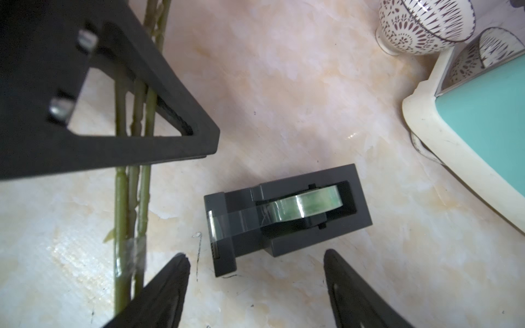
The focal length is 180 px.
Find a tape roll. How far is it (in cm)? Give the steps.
Position in the image: (320, 201)
Edges: (208, 226), (341, 199)
Size in pixels = √((341 − 208)² + (226 − 199)²) = 136 px
Real size ≈ 8.4 cm
Distance = focal length × real size / size in pixels = 180 × 8.4 / 136 = 11.1 cm
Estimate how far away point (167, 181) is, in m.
0.160
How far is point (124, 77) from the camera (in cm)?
8.3
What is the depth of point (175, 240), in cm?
15.1
